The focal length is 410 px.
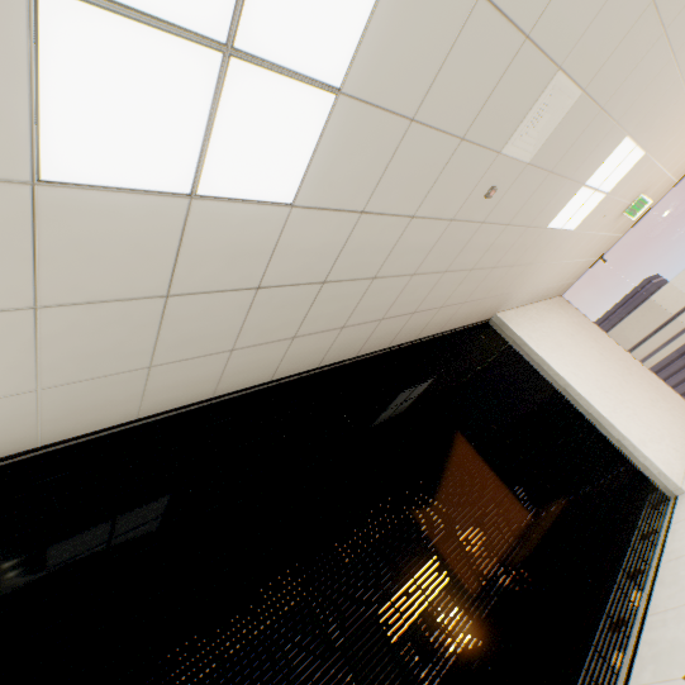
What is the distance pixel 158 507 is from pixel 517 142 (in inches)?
123

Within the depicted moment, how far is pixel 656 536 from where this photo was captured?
4263 millimetres

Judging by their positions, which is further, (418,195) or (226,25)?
(418,195)

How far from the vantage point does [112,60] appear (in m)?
1.10

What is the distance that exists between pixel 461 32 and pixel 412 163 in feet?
1.93

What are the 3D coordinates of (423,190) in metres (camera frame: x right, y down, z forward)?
(0.48, -0.91, 2.47)

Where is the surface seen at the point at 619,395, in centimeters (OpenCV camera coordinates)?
(395, 76, 589)

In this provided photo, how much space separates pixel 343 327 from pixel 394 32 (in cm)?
195

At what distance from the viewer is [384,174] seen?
7.01ft

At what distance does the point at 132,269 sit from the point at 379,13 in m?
1.32

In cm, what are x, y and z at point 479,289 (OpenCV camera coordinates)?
(153, -59, 460)

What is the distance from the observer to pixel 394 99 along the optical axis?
181 cm

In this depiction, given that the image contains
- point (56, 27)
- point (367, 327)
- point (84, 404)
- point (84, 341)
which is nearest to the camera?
point (56, 27)

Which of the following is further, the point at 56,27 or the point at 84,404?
the point at 84,404

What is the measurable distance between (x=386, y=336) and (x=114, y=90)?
10.0ft

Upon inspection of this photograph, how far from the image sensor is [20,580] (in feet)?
5.65

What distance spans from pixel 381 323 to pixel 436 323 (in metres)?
1.19

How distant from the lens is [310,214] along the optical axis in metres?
2.02

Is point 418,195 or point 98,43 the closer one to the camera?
point 98,43

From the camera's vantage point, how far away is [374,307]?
10.7 feet

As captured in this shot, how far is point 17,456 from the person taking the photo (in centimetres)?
200

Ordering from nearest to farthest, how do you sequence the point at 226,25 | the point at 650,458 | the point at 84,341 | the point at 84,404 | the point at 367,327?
the point at 226,25 < the point at 84,341 < the point at 84,404 < the point at 367,327 < the point at 650,458

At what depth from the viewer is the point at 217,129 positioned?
55.7 inches
